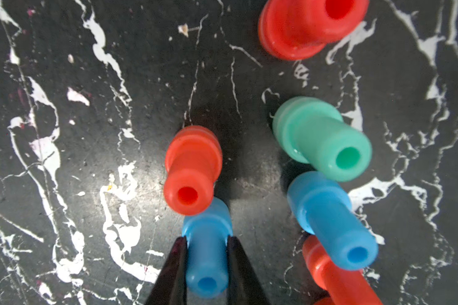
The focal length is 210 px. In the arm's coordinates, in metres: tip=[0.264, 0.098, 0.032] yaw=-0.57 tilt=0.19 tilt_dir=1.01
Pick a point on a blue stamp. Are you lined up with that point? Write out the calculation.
Blue stamp: at (207, 265)
Spot straight below the gripper: (210, 247)
Offset right in the picture ≈ -0.001 m
Offset up in the picture ≈ 0.004 m
Picture right, in the arm's axes = (cos(yaw), sin(yaw)) = (cos(-0.57), sin(-0.57)) = (0.842, -0.540)
Picture up, in the arm's axes = (-sin(yaw), cos(yaw)) = (0.540, 0.842)
Move = offset right × picture right + offset up × picture up = -0.001 × (0.842, -0.540) + 0.004 × (0.540, 0.842) = (0.001, 0.004) m
New position = tip + move = (0.264, 0.098) + (0.001, 0.004) = (0.265, 0.102) m
Distance to move = √(0.001² + 0.004²) = 0.004 m
Lined up (within 0.02 m)? 0.004 < 0.02, so yes
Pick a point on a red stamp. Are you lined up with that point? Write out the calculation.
Red stamp: at (192, 169)
Spot straight below the gripper: (210, 247)
Offset right in the picture ≈ -0.006 m
Offset up in the picture ≈ 0.043 m
Picture right, in the arm's axes = (cos(yaw), sin(yaw)) = (cos(-0.57), sin(-0.57)) = (0.842, -0.540)
Picture up, in the arm's axes = (-sin(yaw), cos(yaw)) = (0.540, 0.842)
Move = offset right × picture right + offset up × picture up = -0.006 × (0.842, -0.540) + 0.043 × (0.540, 0.842) = (0.018, 0.039) m
New position = tip + move = (0.264, 0.098) + (0.018, 0.039) = (0.282, 0.137) m
Distance to move = √(0.018² + 0.039²) = 0.043 m
Lined up (within 0.02 m)? 0.043 ≥ 0.02, so no
